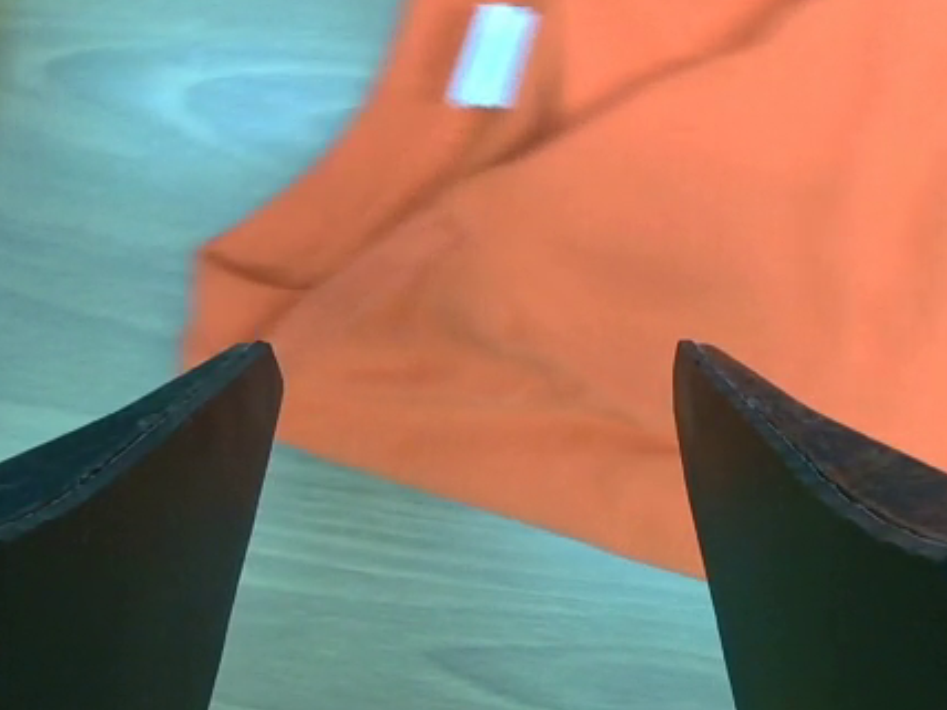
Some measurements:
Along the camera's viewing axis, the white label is 9.3 in out.
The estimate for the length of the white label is 1.1 in.
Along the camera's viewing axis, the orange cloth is 9.5 in out.
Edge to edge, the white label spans 0.7 in.
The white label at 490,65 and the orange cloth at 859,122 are 4.1 in apart.
